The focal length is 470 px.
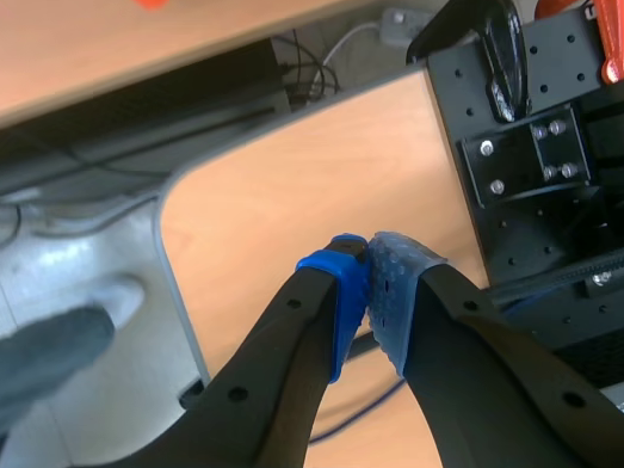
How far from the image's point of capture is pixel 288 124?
1.174ft

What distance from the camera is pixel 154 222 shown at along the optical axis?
0.367 meters

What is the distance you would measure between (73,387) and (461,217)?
1134 millimetres

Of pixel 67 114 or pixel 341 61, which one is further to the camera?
pixel 341 61

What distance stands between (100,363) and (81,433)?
0.190 m

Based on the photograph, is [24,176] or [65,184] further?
[65,184]

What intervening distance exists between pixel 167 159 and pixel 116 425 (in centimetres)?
80.6

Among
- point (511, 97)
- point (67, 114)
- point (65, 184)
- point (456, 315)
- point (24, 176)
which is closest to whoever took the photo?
point (456, 315)

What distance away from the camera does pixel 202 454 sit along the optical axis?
0.194 feet

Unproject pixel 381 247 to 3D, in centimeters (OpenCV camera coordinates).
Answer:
(1.8, 0.4, 12.2)

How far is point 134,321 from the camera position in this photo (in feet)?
3.772

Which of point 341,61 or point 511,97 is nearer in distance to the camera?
point 511,97

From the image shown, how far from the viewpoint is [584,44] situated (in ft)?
1.149

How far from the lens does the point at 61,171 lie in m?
0.596

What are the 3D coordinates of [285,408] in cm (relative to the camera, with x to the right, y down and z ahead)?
(-0.4, 2.7, 7.2)

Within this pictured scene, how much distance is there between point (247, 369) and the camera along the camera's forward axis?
0.243 feet

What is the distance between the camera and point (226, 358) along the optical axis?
37.6 cm

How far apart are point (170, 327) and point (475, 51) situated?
0.999m

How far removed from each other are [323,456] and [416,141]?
0.264 m

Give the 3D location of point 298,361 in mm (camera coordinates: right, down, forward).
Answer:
(-2, 22, 80)

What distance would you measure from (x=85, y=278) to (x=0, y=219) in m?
0.244

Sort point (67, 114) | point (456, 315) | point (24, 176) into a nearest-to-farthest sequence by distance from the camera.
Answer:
1. point (456, 315)
2. point (67, 114)
3. point (24, 176)

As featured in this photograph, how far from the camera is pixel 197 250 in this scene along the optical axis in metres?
0.368
